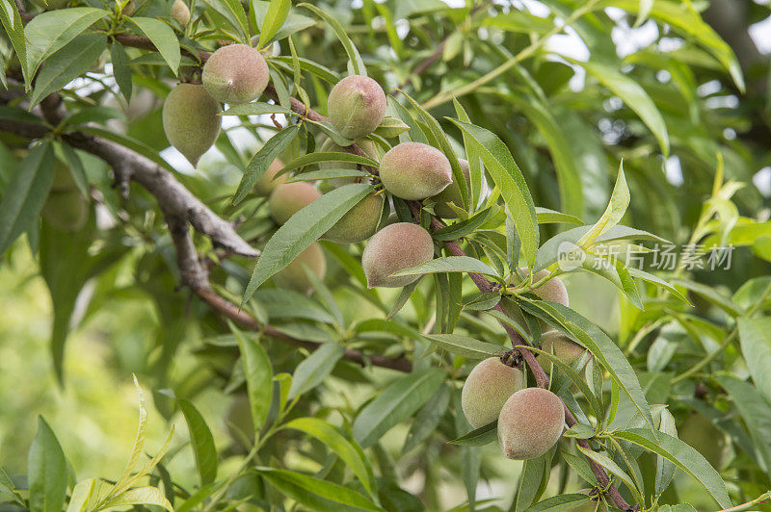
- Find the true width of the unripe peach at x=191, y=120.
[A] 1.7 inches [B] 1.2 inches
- [B] 1.2 inches
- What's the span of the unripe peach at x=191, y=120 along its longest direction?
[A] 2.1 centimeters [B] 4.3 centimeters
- [B] 4.3 centimeters
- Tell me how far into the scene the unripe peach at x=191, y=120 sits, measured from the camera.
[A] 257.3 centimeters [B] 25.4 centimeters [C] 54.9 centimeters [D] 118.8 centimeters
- [C] 54.9 centimeters
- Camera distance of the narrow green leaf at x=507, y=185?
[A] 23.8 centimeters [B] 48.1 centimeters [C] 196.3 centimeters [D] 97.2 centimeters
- [B] 48.1 centimeters
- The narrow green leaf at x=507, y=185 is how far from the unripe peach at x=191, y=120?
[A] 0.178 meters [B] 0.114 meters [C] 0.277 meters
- [A] 0.178 meters
